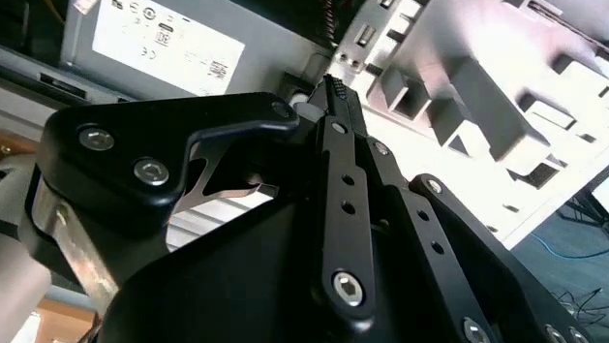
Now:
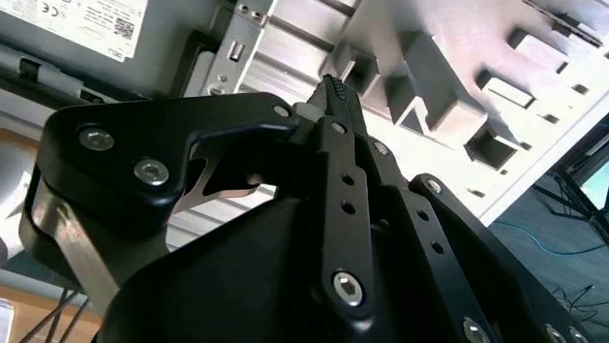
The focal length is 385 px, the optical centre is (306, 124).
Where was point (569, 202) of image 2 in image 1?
[582, 208]
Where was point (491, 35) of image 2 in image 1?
[536, 61]
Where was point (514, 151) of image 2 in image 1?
[556, 171]
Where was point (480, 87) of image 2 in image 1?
[524, 110]
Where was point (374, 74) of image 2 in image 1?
[424, 99]
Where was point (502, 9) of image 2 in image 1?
[549, 37]
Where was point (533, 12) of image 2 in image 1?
[580, 39]
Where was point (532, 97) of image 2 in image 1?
[573, 119]
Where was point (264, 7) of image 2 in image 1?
[363, 55]
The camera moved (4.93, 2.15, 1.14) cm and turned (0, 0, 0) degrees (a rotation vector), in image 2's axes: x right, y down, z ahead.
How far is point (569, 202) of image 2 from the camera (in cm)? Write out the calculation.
Match in image 1: (582, 208)
Lens distortion: small
Corrected for the turn = (582, 208) rotated by (0, 0, 0) degrees = (582, 208)
Disparity in x = 582 - 569 = 13 px
Pixels from centre = 582 - 306 = 276 px
Depth = (focal length * move right - pixels from centre * move ahead) / disparity = (385 * 4.93 - 276 * 1.14) / 13 = (1898.05 - 314.64) / 13 = 1583.41 / 13 = 121.8 cm
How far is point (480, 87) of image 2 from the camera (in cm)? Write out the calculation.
Match in image 1: (524, 110)
Lens distortion: small
Corrected for the turn = (524, 110) rotated by (0, 0, 0) degrees = (524, 110)
Disparity in x = 524 - 480 = 44 px
Pixels from centre = 524 - 306 = 218 px
Depth = (focal length * move right - pixels from centre * move ahead) / disparity = (385 * 4.93 - 218 * 1.14) / 44 = (1898.05 - 248.52) / 44 = 1649.53 / 44 = 37.5 cm
